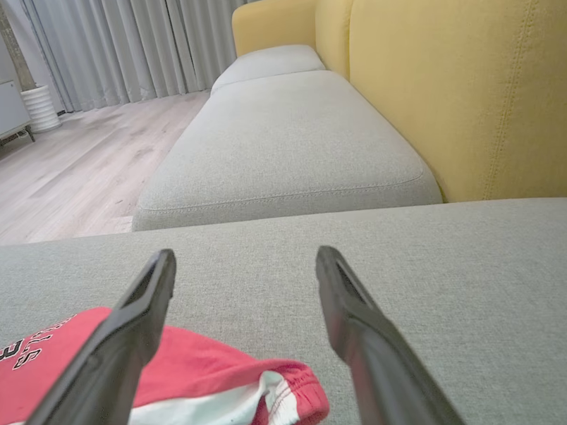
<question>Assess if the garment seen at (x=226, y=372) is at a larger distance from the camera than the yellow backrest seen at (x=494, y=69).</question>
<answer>no</answer>
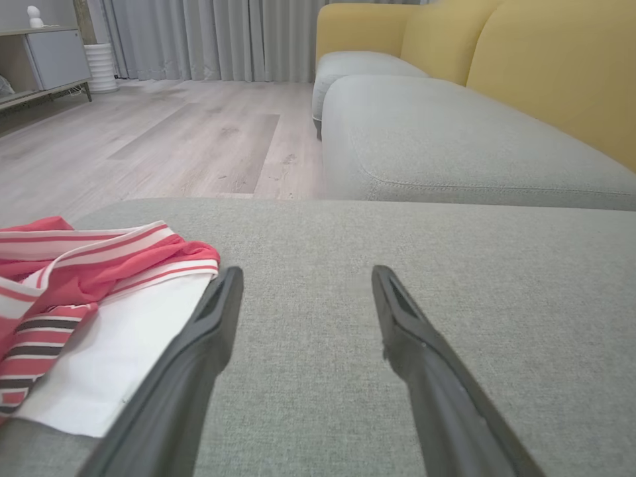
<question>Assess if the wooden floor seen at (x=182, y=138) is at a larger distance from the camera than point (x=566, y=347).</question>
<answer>yes</answer>
